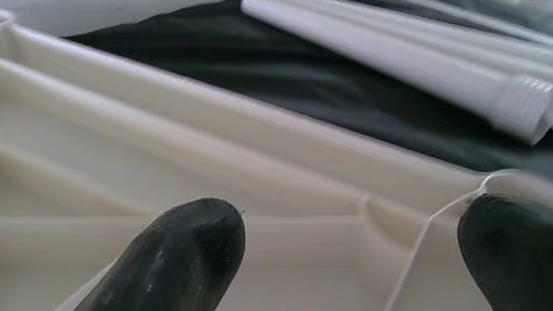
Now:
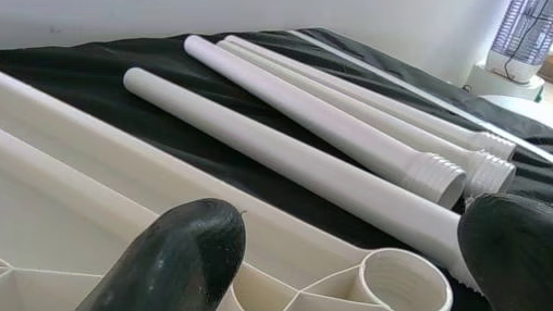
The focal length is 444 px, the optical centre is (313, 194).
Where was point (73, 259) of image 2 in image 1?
hidden
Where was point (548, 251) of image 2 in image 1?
on the gripper
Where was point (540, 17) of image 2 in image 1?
out of view
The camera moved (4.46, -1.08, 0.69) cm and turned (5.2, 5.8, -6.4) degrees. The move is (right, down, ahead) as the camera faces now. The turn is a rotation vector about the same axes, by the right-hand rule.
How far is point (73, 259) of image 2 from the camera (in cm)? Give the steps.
Same point in image 1: hidden, so can't triangulate
Depth by eye ≈ 26.2 cm
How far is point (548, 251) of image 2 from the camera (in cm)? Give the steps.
Same point in image 1: it moves with the camera, so can't triangulate
Depth by eye ≈ 7.1 cm
